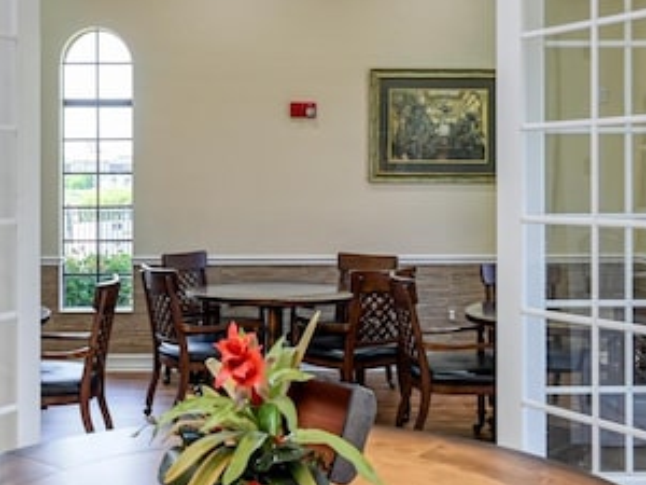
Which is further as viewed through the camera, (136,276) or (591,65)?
(136,276)

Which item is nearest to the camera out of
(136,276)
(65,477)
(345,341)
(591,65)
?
(65,477)

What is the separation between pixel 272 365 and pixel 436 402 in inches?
205

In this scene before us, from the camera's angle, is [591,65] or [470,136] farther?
[470,136]

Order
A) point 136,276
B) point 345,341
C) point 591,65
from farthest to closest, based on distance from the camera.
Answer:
1. point 136,276
2. point 345,341
3. point 591,65

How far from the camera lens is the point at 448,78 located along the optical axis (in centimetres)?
766

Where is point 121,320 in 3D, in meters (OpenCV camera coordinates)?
(-1.67, 0.65, 7.22)

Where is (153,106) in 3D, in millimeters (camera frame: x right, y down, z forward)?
(-1403, -1124, 7267)

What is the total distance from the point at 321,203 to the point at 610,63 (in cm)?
456

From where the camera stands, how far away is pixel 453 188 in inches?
301

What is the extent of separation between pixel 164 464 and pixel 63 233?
6224 mm

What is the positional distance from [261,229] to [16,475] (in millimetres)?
5861

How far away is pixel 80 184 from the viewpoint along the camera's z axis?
23.9 feet

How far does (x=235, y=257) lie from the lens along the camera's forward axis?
732cm

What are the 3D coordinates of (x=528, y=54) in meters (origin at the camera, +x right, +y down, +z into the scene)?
(0.69, -0.63, 3.16)

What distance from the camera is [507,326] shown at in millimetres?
3206

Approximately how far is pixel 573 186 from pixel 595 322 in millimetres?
451

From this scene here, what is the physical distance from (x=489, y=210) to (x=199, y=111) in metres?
2.56

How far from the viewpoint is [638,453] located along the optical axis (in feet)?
9.62

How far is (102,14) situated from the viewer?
7236mm

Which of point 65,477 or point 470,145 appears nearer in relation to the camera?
point 65,477

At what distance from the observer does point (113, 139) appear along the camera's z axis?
24.0ft

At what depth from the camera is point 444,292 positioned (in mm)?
7607
